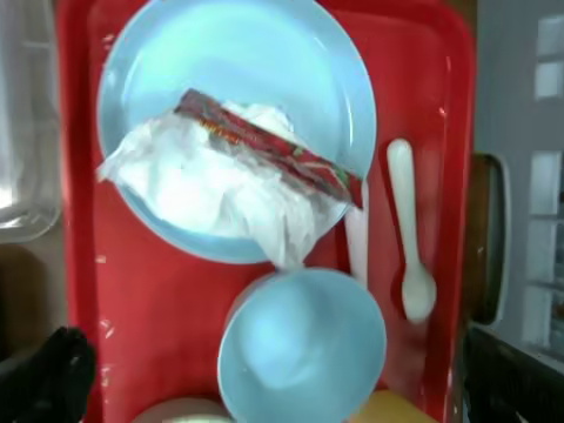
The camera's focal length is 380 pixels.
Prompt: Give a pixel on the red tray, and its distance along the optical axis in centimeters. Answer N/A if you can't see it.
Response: [75, 235], 24 cm

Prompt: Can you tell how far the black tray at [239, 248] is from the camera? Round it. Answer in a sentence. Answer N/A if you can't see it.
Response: N/A

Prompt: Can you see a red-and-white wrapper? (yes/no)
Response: yes

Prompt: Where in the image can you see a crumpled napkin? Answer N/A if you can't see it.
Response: [197, 193]

